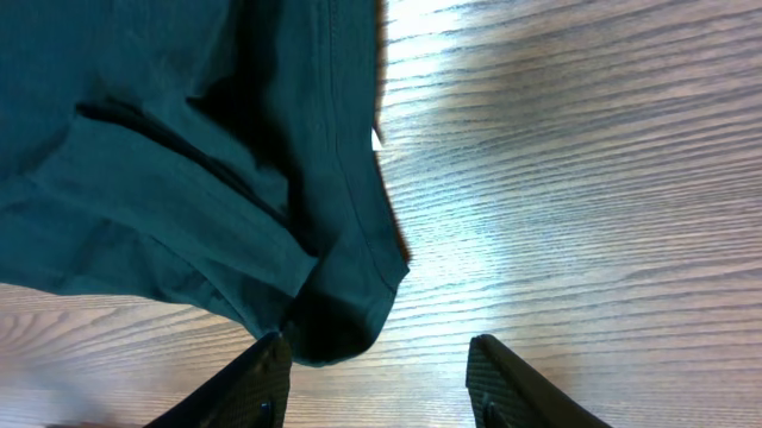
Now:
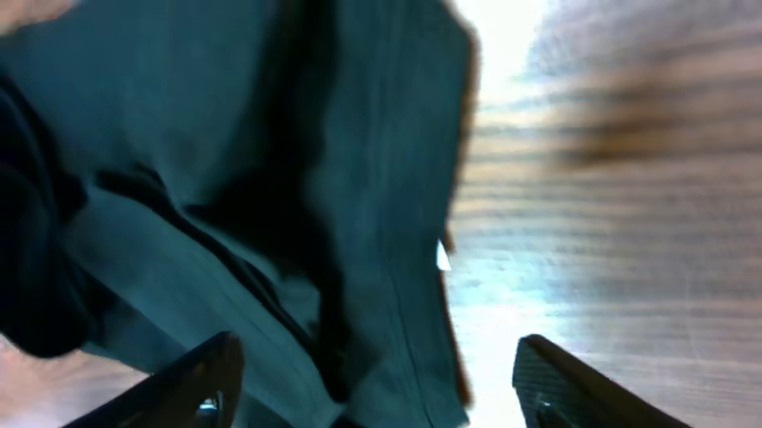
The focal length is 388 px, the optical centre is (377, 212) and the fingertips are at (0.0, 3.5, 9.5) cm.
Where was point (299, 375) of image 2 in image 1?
[279, 246]
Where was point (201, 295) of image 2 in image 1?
[189, 200]
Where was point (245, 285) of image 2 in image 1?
[227, 184]
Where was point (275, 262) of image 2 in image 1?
[252, 152]
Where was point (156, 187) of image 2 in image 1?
[132, 116]
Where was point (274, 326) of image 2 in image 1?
[254, 211]
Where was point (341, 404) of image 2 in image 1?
[314, 258]
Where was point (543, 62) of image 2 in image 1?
out of view
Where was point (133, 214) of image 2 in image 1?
[119, 141]
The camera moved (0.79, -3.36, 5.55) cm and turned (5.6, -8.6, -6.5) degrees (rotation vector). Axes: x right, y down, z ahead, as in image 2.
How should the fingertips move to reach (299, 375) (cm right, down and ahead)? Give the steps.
Same point in image 1: (279, 246)
Lens distortion: small
With the camera's turn undone = (279, 246) rotated by (-5.6, 8.6, 6.5) degrees = (333, 275)
Shift in y = 275 − 375 = -100 px
Pixels from centre = 275 − 212 = 63 px
Depth = (focal length × move down − pixels from centre × move ahead) ÷ shift = (388 × (-3.36) − 63 × 5.55) ÷ (-100) = (-1303.68 − 349.65) ÷ (-100) = -1653.33 ÷ (-100) = 16.5 cm
Right of the camera = (x − centre x) × depth ÷ focal length = (299 − 377) × 16.5 ÷ 388 = -3.3 cm
Down from the camera = (y − centre y) × depth ÷ focal length = (375 − 212) × 16.5 ÷ 388 = 6.9 cm
Offset = (right, down, depth) − fingertips = (-3.3, 6.9, 16.5) − (0.0, 3.5, 9.5) = (-3.3, 3.4, 7.0) cm
If I closed now, would that point be between the fingertips? no
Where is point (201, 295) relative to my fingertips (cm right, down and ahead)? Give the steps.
Same point in image 1: (189, 200)
Lens distortion: small
With the camera's turn undone = (189, 200) rotated by (-5.6, 8.6, 6.5) degrees = (257, 221)
Shift in y = 221 − 295 = -74 px
Pixels from centre = 221 − 212 = 9 px
Depth = (focal length × move down − pixels from centre × move ahead) ÷ shift = (388 × (-3.36) − 9 × 5.55) ÷ (-74) = (-1303.68 − 49.95) ÷ (-74) = -1353.63 ÷ (-74) = 18.3 cm
Right of the camera = (x − centre x) × depth ÷ focal length = (201 − 377) × 18.3 ÷ 388 = -8.3 cm
Down from the camera = (y − centre y) × depth ÷ focal length = (295 − 212) × 18.3 ÷ 388 = 3.9 cm
Offset = (right, down, depth) − fingertips = (-8.3, 3.9, 18.3) − (0.0, 3.5, 9.5) = (-8.3, 0.4, 8.8) cm
If I closed now, would that point be between the fingertips? no
